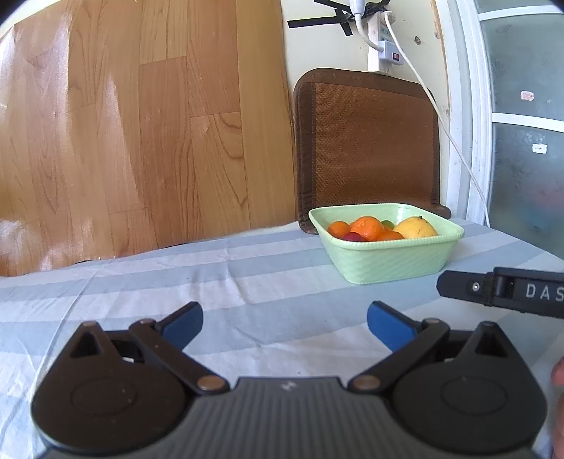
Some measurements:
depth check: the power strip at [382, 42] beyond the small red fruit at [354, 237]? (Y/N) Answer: Y.
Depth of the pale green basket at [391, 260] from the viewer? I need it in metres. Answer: 0.252 m.
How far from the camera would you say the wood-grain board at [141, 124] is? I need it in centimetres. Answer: 36.5 cm.
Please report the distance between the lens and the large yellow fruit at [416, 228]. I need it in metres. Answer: 0.269 m.
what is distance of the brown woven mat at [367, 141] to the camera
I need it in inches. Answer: 18.8 in.
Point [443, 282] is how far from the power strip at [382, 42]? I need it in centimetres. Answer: 45.7 cm.
